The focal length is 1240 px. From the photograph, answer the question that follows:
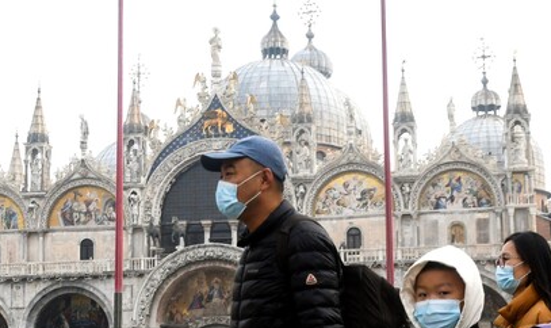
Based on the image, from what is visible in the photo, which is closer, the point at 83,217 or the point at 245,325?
the point at 245,325

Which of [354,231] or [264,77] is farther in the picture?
[264,77]

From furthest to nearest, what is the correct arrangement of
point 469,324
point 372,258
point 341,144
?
point 341,144 > point 372,258 > point 469,324

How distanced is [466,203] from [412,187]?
199 cm

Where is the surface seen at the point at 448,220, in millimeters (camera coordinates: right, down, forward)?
(6133, 1993, 43997)

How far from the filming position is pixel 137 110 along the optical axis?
47507 mm

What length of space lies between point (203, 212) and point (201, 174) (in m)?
1.45

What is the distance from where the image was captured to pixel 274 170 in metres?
6.82

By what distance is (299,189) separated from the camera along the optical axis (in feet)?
148

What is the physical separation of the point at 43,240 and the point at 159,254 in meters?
4.93

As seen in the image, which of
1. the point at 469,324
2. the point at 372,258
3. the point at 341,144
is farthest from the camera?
the point at 341,144

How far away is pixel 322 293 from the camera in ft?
20.1

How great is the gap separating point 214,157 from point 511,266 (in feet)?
7.61

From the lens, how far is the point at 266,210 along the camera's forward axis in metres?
6.71

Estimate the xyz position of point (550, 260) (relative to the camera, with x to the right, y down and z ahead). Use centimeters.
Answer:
(172, 61, 781)

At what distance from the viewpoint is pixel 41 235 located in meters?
46.9

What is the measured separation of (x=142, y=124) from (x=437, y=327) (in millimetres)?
42610

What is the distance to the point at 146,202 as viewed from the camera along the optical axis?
45.8 metres

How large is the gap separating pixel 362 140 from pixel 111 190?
14561mm

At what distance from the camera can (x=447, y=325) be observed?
226 inches

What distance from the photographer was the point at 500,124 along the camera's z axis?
65.5 meters

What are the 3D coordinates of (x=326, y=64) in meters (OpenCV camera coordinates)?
(2.90, -5.63, 70.19)
